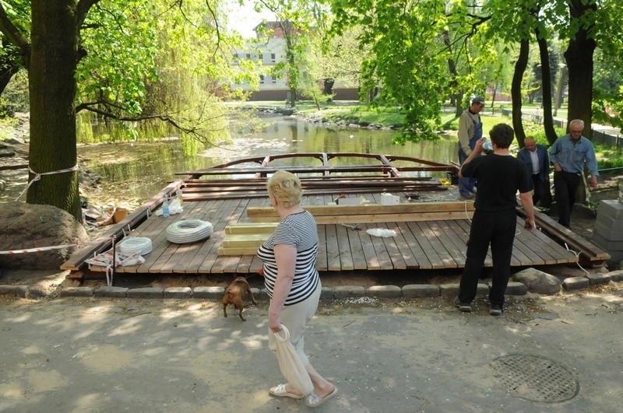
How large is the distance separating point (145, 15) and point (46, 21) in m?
5.54

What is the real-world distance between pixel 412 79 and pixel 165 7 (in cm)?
896

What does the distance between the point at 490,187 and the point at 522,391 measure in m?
1.86

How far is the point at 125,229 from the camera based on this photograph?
711 centimetres

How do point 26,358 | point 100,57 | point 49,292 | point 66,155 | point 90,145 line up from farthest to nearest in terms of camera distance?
point 90,145
point 100,57
point 66,155
point 49,292
point 26,358

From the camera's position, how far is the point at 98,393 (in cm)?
363

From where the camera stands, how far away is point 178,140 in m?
24.1

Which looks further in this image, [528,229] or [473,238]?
[528,229]

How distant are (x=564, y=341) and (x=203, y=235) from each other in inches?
184

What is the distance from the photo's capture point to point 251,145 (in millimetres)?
26891

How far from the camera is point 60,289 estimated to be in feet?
18.3

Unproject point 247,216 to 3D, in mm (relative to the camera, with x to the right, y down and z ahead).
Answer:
(-1084, 171, 7562)

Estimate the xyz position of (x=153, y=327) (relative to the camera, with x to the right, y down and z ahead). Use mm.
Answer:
(-1660, 1271, 4719)

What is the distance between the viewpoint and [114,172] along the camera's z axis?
62.0 ft

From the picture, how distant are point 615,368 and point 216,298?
403 centimetres

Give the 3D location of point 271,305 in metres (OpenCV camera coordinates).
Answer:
(-0.26, 0.65, 2.94)

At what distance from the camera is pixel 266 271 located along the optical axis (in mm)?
3070

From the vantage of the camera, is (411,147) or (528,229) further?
(411,147)

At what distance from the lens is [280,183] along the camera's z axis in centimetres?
289

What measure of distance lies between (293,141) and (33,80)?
22.8m

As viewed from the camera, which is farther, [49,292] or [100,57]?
[100,57]

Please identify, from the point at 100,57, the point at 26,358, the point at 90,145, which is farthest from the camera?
the point at 90,145

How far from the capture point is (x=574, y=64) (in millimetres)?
9094
